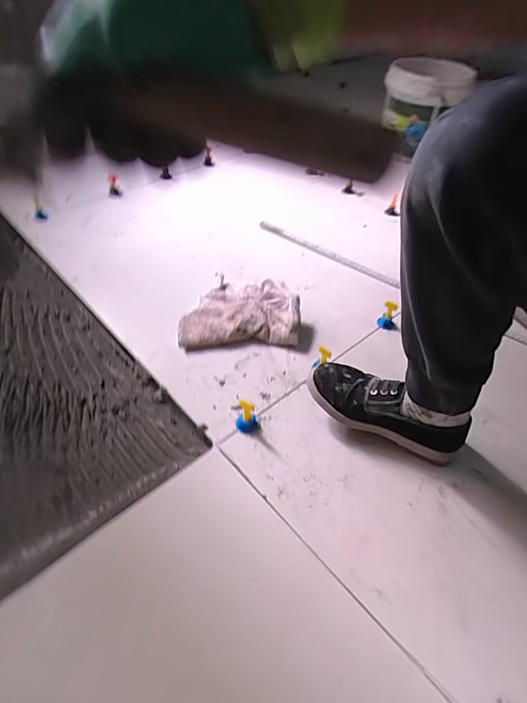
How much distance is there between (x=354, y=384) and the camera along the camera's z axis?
2.022ft

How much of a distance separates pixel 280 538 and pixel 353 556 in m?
0.09

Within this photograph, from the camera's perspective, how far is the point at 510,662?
45.5 centimetres

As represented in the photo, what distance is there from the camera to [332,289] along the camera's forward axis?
34.51 inches

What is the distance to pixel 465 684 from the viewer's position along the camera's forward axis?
44.0 cm

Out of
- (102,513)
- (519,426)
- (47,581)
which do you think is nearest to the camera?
(47,581)

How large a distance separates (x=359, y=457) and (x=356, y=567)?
154 millimetres

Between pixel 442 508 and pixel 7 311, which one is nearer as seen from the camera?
pixel 442 508

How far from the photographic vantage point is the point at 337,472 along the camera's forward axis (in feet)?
1.96

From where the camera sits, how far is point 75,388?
685 millimetres

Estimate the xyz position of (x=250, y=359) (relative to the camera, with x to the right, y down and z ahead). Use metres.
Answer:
(-0.022, 0.014, 0.731)

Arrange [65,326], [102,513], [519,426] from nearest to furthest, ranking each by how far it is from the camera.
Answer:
[102,513]
[519,426]
[65,326]

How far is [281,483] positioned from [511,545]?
307 millimetres

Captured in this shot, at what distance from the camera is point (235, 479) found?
1.904 feet

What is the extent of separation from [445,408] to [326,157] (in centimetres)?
41.3

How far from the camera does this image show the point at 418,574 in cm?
51.3

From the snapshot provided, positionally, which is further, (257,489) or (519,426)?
(519,426)

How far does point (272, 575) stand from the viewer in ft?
1.66

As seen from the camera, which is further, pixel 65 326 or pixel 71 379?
pixel 65 326

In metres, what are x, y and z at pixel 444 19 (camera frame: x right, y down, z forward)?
(0.107, -0.196, 0.246)

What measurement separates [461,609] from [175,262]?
79.6 centimetres

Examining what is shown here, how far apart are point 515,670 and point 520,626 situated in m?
0.05

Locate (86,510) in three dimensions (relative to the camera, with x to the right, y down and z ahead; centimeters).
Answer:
(-22.8, 20.5, 53.8)
